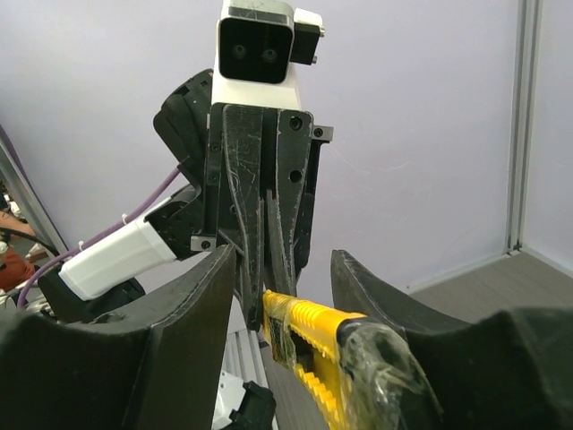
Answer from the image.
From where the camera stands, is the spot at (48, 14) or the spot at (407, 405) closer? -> The spot at (407, 405).
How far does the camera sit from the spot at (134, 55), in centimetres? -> 55.9 cm.
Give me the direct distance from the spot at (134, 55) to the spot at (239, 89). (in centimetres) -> 44.2 cm.
